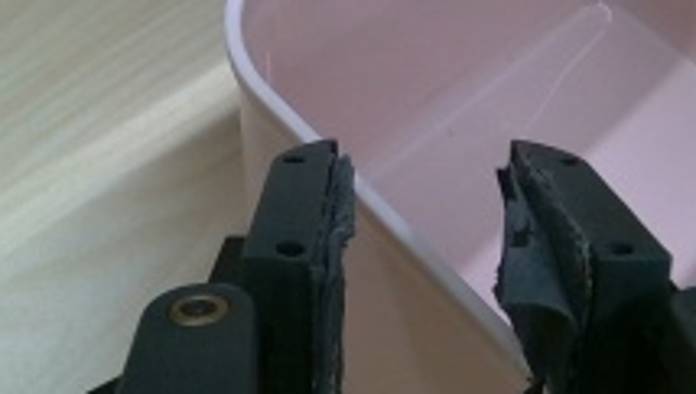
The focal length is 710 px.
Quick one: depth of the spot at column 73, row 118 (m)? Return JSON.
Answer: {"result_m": 0.259}
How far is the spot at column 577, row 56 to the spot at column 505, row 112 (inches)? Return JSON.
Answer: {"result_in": 1.8}
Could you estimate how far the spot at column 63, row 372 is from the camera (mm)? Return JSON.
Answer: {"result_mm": 219}
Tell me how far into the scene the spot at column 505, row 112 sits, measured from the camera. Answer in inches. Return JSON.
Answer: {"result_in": 11.0}
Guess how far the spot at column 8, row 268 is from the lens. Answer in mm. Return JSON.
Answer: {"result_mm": 232}
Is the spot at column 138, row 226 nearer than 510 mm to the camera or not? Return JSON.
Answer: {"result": true}
